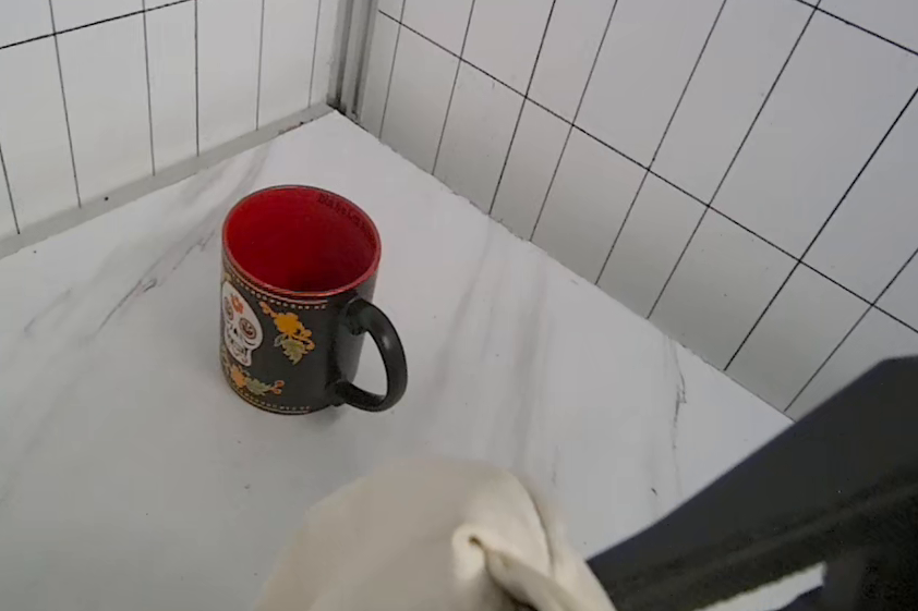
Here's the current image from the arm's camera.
estimated depth of the mug located at (299,307): 0.430 m
breadth of the mug located at (299,307): 0.091 m
